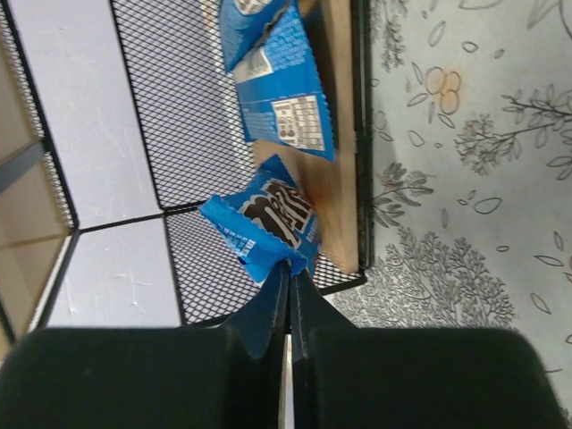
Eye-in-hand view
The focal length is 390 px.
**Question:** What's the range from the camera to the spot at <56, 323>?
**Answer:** Approximately 0.424 m.

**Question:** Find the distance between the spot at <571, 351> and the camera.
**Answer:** Estimated at 0.101 m.

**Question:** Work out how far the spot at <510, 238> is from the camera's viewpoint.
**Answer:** Roughly 0.112 m.

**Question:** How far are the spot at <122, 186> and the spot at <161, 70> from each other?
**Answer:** Approximately 0.150 m.

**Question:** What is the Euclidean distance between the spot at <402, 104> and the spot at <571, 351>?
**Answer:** Close to 0.098 m.

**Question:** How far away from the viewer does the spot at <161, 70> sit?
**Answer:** 0.475 m, roughly.

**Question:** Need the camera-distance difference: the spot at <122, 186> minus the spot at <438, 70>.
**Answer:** 0.330 m.

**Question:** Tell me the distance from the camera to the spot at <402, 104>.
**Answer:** It's about 0.146 m away.

